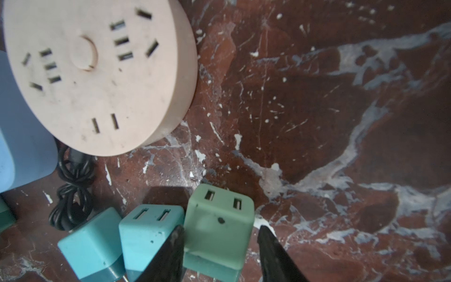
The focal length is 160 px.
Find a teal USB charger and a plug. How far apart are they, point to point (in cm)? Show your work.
Teal USB charger: pixel (146, 227), depth ≈ 10.3 cm
Plug: pixel (218, 225), depth ≈ 9.0 cm
Gap in the image plane ≈ 4.7 cm
Depth gap = 10.3 − 9.0 = 1.3 cm
Distance = √(gap in the image plane² + depth gap²) = √(4.7² + 1.3²) = 4.9 cm
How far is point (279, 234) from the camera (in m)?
0.114
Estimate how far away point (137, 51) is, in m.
0.075
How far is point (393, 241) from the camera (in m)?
0.100
